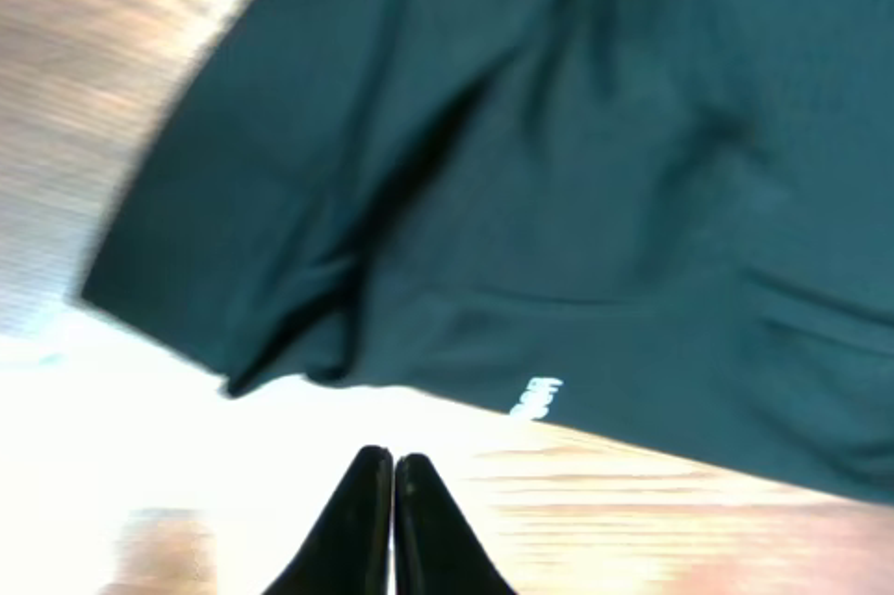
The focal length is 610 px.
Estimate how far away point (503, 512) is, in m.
0.339
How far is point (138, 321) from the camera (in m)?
0.242
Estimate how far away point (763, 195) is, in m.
0.295
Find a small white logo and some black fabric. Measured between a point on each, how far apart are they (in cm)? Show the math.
Small white logo: at (540, 392), depth: about 30.9 cm
Black fabric: at (566, 162), depth: about 25.2 cm
Gap in the image plane: about 10.8 cm
Depth gap = 30.9 - 25.2 = 5.7 cm
Total distance = sqrt(gap in the image plane^2 + depth gap^2) = sqrt(10.8^2 + 5.7^2) = 12.2 cm
